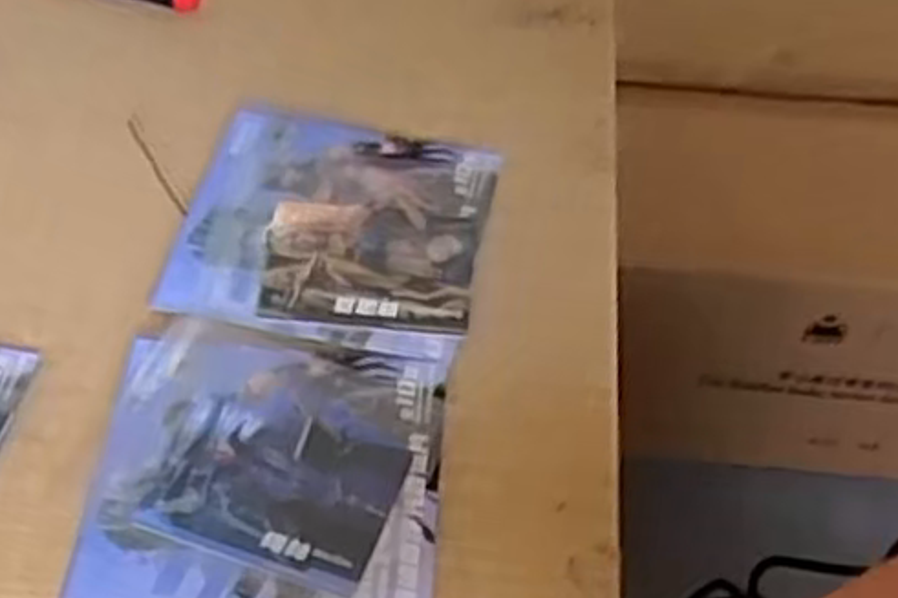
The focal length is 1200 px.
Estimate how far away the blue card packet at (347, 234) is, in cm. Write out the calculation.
Edge pixels: (188, 205), (477, 263)
Real size ≈ 13.5 cm
Size in pixels = √((477 - 188)² + (263 - 205)²) = 295 px
Depth = focal length × real size / size in pixels = 1200 × 13.5 / 295 = 54.9 cm
